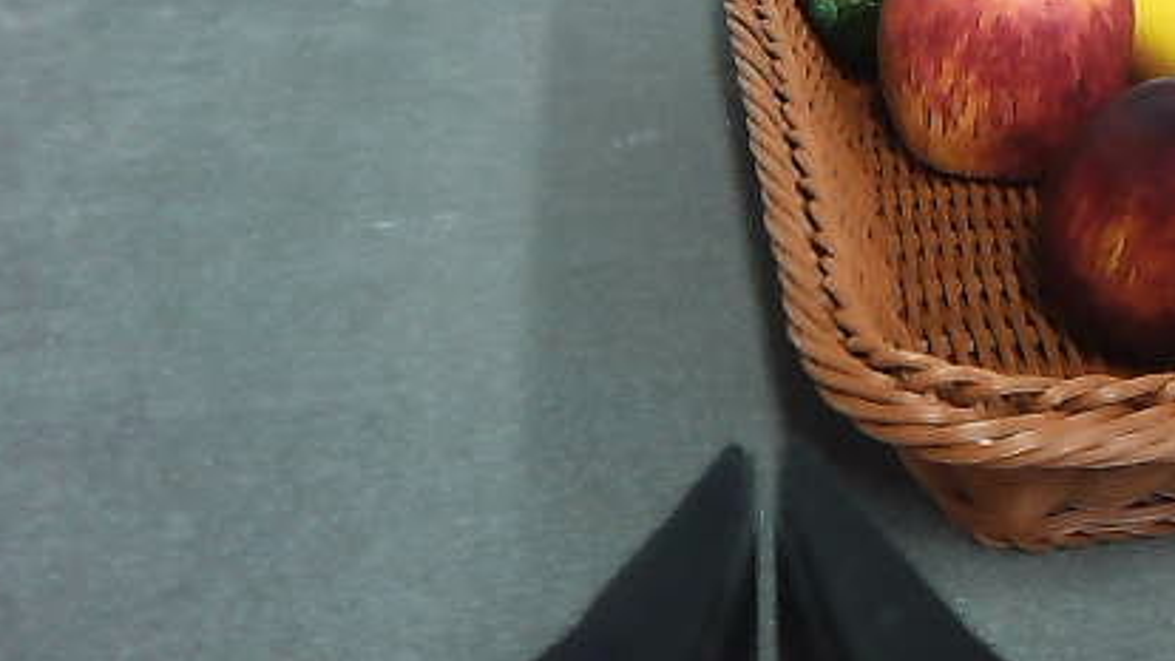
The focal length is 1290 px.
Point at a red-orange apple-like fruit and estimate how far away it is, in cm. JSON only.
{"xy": [1008, 12], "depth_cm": 32.9}
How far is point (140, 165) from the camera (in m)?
0.394
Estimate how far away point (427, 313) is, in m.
0.335
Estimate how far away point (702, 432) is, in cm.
29.6
